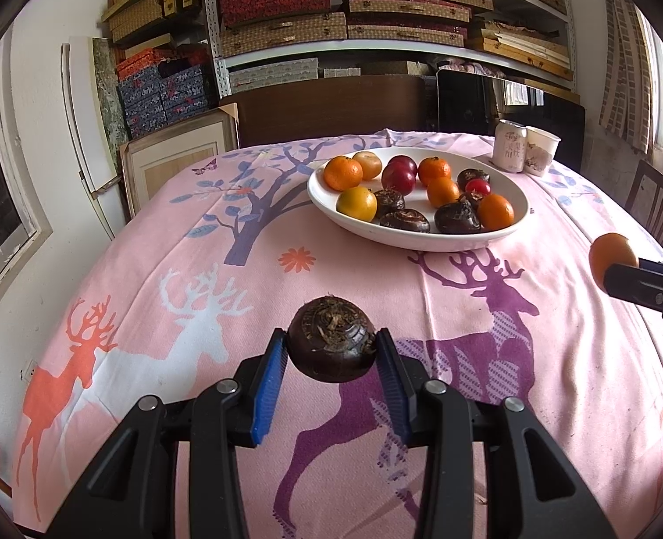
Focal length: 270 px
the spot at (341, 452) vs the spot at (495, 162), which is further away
spot at (495, 162)

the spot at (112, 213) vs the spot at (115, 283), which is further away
spot at (112, 213)

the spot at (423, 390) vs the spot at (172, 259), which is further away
spot at (172, 259)

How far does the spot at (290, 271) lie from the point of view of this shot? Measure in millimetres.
227

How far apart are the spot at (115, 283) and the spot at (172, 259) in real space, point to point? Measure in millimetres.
76

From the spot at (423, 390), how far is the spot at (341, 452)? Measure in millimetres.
75

